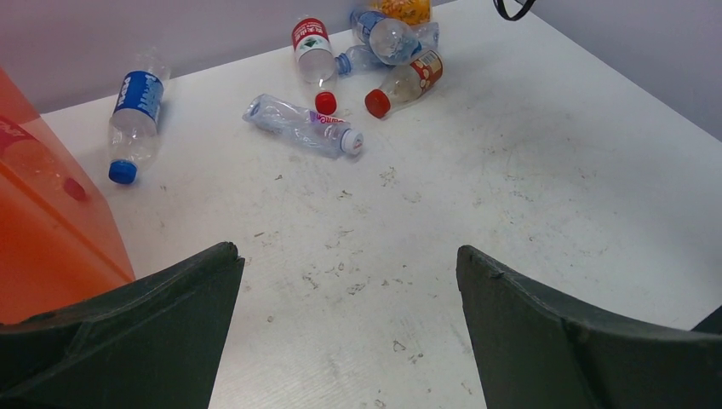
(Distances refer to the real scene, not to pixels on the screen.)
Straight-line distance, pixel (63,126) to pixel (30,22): 0.138 metres.
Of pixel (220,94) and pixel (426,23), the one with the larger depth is pixel (426,23).
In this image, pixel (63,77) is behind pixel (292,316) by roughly 0.143 metres.
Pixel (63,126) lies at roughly 0.545 metres from the camera.
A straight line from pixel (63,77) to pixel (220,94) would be 0.226 metres long.
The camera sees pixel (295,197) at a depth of 0.496 metres.
